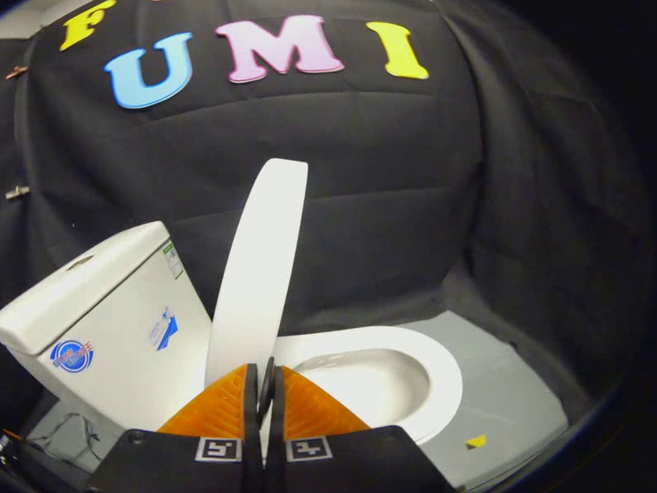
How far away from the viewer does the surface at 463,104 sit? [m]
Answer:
0.717
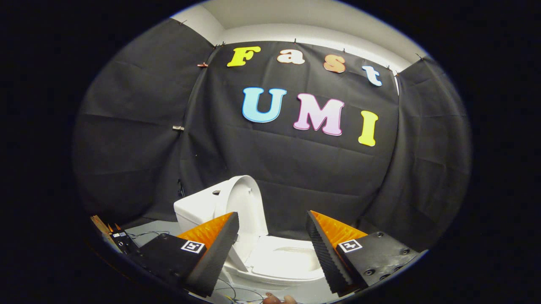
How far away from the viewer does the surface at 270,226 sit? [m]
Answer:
0.951
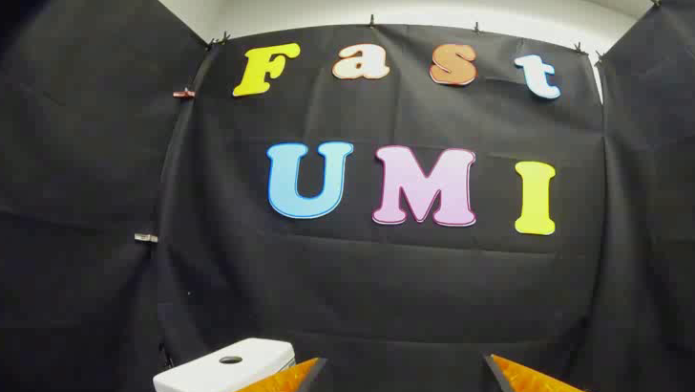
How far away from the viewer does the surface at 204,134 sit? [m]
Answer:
1.251
